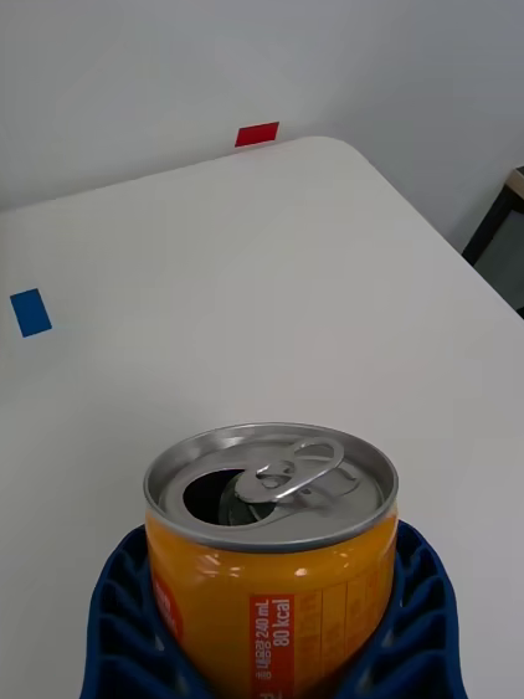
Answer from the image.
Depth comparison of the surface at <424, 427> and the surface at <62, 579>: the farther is the surface at <424, 427>.
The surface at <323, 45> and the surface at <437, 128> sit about 0.23 m from each other.
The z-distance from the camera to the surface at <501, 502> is 0.30 m.
